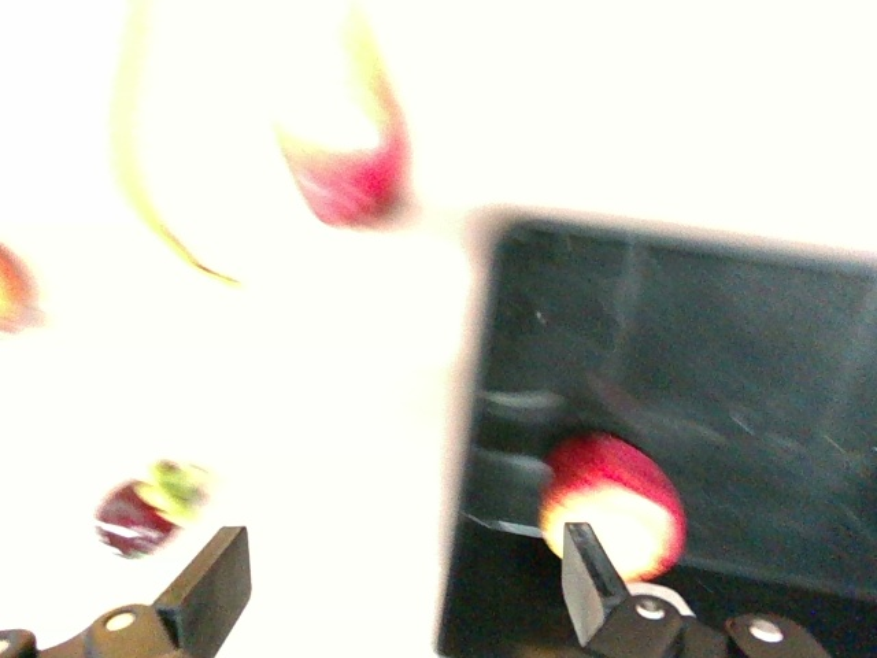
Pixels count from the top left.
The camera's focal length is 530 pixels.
How far does the apple at <604, 485> sit to either side of the jaws?
Best guess: 3.8 inches to the right.
Ignoring left-right and up-down, how far ahead of the fingers along the gripper's pointing direction is the apple at <604, 485>?
The apple at <604, 485> is 4.5 inches ahead.
